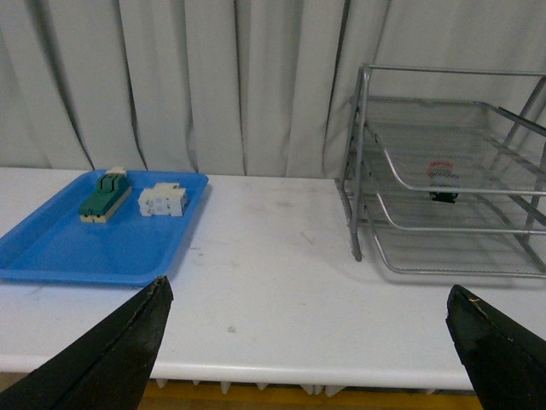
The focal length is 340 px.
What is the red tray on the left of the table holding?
The tray is actually blue, and it holds a green and cream item and a whitish block-shaped item.
Kindly provide the distance between the green-and-cream switch located at 105,196 and the whole blue tray located at 95,231. Answer in cm.
about 7.0 cm
From the camera, how far is pixel 501,252? Answer in cm.
about 54.9 cm
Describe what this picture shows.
A white table in front of pale curtains holds a tray with two small items on the left and a tiered rack with a small dark and red item on the right, with black gripper fingers at the bottom edges.
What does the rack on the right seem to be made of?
It seems to be made of metal.
